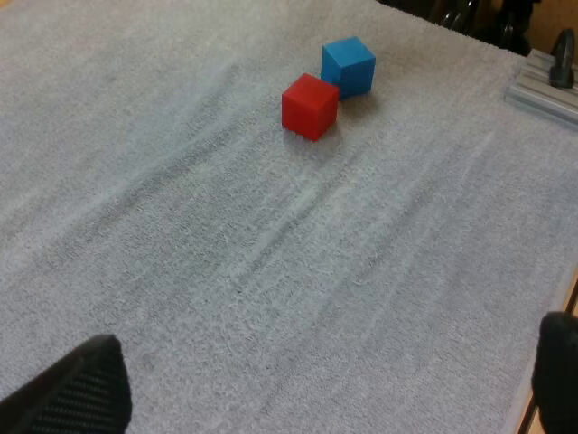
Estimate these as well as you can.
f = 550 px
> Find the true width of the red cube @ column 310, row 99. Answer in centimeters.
Somewhere near 5.6 centimeters.
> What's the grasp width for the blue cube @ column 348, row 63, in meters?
Around 0.058 meters across.
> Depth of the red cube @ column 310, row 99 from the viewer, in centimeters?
Maybe 50.1 centimeters.
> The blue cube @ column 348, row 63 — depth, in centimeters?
53.1 centimeters.
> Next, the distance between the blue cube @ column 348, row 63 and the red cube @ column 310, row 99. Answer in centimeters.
Approximately 6.3 centimeters.
